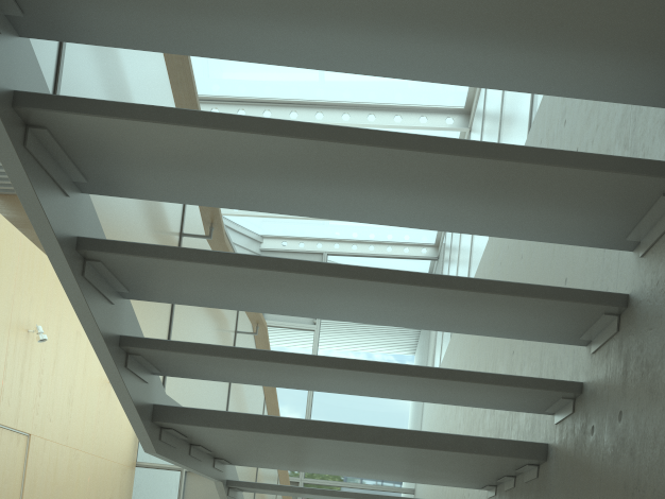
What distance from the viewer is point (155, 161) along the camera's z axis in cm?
236

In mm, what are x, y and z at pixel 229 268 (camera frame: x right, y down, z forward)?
(-279, 57, 2570)

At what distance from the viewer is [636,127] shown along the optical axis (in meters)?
2.70

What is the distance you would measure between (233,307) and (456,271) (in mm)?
7978

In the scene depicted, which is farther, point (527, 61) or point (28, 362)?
point (28, 362)

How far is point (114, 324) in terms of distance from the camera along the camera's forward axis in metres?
2.94

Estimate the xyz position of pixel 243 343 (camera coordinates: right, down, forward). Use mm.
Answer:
(-543, 572, 5613)

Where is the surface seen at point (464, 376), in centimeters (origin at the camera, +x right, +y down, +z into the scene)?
(43, 40, 292)

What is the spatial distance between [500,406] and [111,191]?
5.09ft

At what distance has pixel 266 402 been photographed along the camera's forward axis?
681 cm

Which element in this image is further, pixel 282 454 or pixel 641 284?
pixel 282 454

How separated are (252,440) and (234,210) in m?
11.5

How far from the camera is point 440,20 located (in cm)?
193

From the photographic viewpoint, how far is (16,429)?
10.2 meters

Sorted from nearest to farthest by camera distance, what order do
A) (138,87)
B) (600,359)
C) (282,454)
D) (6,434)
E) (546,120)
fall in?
(600,359) → (138,87) → (282,454) → (546,120) → (6,434)

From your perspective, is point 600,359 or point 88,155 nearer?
point 88,155

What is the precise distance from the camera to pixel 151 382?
341cm

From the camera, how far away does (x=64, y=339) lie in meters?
11.6

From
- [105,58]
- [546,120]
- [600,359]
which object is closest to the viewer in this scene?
[600,359]

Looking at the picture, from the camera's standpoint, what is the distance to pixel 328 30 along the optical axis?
202 centimetres

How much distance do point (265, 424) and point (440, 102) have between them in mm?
8056

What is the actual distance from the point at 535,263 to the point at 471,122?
6.80 meters

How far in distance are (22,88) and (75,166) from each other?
0.26 meters
